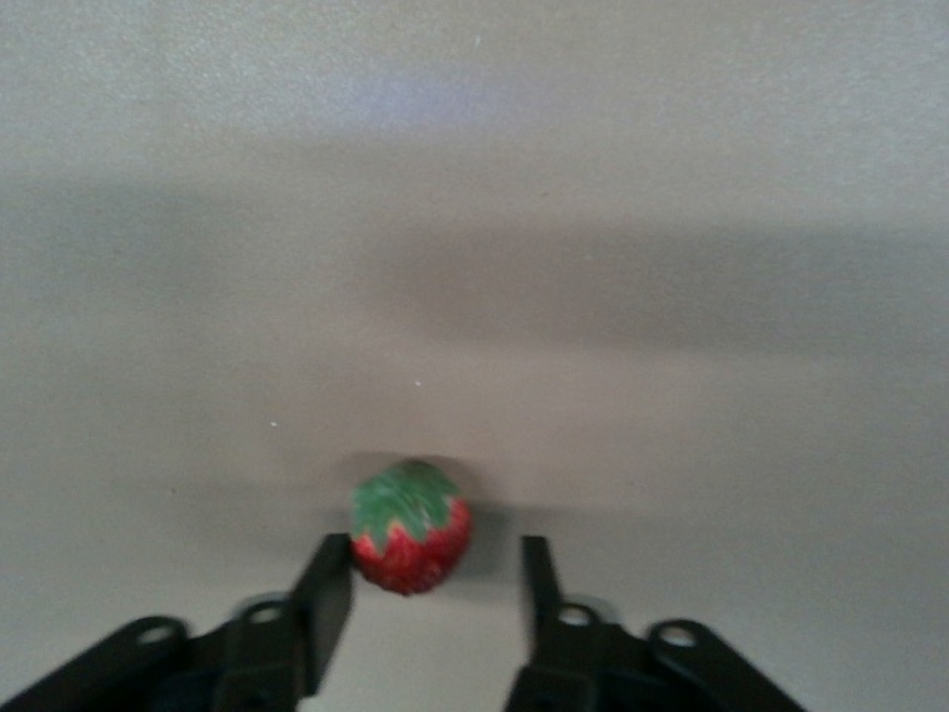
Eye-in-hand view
(1) What width must the gripper clear to close on the strawberry @ <409, 534>? Round it.
Solution: 3 cm
